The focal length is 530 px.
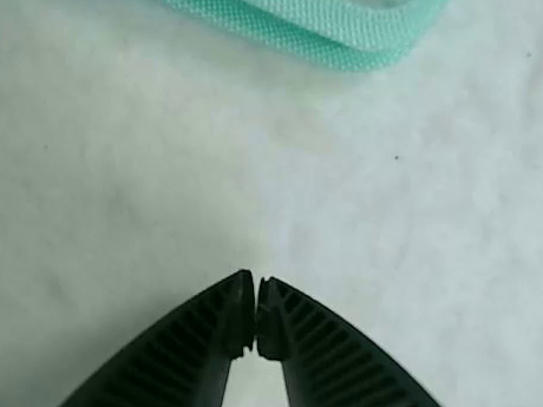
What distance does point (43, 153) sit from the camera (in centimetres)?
16.3

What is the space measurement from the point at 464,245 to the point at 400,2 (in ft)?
0.284

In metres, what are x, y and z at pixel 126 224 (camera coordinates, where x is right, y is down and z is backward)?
(-0.044, 0.007, -0.164)

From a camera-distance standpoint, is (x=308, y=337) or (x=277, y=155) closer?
(x=308, y=337)

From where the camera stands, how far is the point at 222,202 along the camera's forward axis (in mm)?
167

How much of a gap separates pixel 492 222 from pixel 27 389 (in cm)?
16.1

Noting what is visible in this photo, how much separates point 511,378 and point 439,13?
0.133m

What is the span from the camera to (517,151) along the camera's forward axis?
0.192 meters

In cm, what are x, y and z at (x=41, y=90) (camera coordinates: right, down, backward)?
(-6.8, -3.4, -16.5)

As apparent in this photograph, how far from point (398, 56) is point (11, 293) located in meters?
0.144

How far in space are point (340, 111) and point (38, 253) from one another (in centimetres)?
10.5

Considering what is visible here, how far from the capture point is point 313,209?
0.176 metres

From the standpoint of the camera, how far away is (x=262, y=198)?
171mm

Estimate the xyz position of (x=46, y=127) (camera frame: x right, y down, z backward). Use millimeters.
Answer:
(-67, -22, -164)

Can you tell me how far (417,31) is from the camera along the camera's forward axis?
181mm

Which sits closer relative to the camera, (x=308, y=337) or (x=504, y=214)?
(x=308, y=337)

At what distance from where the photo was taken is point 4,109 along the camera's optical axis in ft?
0.535

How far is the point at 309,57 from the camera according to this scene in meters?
0.178

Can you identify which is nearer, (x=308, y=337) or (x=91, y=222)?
(x=308, y=337)

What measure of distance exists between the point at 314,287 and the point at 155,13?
10.0cm

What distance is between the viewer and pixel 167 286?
16.4cm
